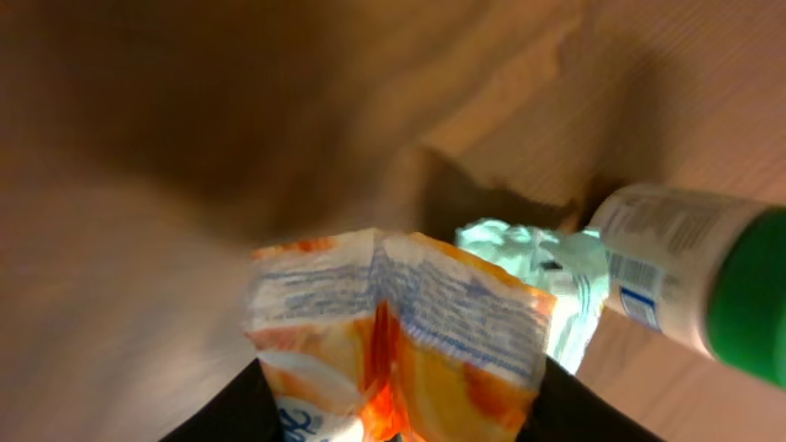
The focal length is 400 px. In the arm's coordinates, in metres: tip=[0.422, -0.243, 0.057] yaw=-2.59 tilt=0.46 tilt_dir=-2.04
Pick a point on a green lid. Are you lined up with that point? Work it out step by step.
Green lid: pixel (746, 313)
Going straight down, the gripper lands at: (322, 277)
Offset right in the picture ≈ 0.128 m
Offset up in the picture ≈ -0.005 m
Picture right, in the arm's axes = (cos(yaw), sin(yaw)) = (cos(-2.59), sin(-2.59)) = (-0.852, -0.524)
Picture up, in the arm's axes = (-sin(yaw), cos(yaw)) = (0.524, -0.852)
Move = offset right · picture right + offset up · picture up = 0.128 · (-0.852, -0.524) + (-0.005) · (0.524, -0.852) = (-0.112, -0.063) m
Goal = tip + move = (0.422, -0.243) + (-0.112, -0.063) = (0.310, -0.306) m
Length of the move = √((-0.112)² + (-0.063)²) = 0.129 m
Lined up (within 0.02 m)? 0.129 ≥ 0.02, so no
